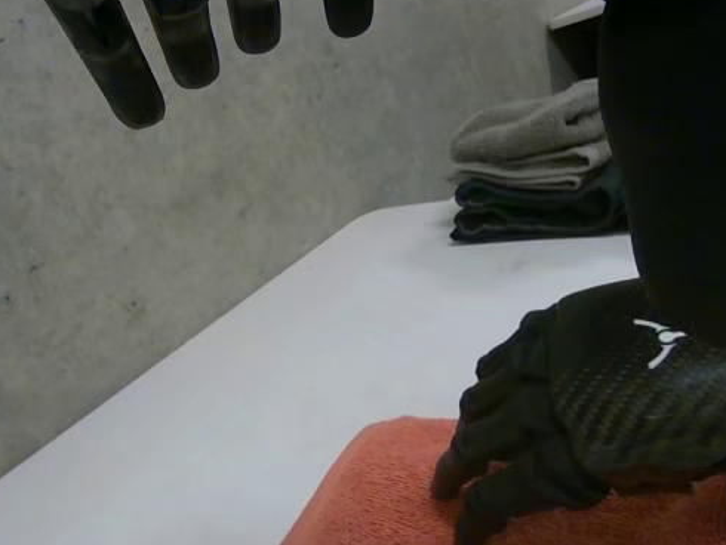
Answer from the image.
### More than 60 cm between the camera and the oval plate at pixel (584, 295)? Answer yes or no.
I can't tell, because I don't see any oval plate.

